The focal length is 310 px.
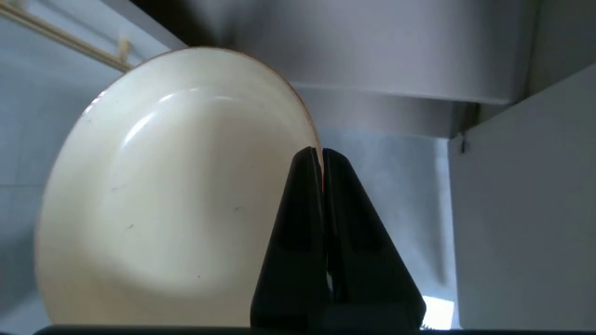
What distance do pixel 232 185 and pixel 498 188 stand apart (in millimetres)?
411

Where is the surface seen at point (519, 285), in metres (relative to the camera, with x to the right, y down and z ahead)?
(0.274, 0.146, 0.375)

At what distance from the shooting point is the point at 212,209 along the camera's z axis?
0.173 meters

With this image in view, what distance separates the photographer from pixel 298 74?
45.5 cm

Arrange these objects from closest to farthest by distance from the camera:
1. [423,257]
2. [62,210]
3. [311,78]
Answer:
[62,210] → [311,78] → [423,257]

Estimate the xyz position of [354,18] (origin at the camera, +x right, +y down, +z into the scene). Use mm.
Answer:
(83, -215, 438)

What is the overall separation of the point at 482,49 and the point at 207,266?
1.419 ft

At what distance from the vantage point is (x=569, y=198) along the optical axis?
10.88 inches

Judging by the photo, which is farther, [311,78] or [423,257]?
[423,257]

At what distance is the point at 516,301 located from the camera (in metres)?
0.384

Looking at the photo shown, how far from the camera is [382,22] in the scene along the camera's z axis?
42.5 centimetres

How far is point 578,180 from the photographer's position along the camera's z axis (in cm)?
26.5

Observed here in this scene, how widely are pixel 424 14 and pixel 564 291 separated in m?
0.361

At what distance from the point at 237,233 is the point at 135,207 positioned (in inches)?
2.38

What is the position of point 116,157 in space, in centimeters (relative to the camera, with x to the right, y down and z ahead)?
(-10.3, -0.5, 17.5)

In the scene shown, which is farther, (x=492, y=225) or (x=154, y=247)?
(x=492, y=225)

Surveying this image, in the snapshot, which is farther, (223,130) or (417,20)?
(417,20)

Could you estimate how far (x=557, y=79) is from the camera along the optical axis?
0.315 meters

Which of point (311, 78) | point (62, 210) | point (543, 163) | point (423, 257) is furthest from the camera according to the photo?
point (423, 257)

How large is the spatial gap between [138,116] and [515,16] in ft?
1.556

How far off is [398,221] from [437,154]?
0.651 feet

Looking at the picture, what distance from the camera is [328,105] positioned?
29.05 inches

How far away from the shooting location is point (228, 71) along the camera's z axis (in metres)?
0.159
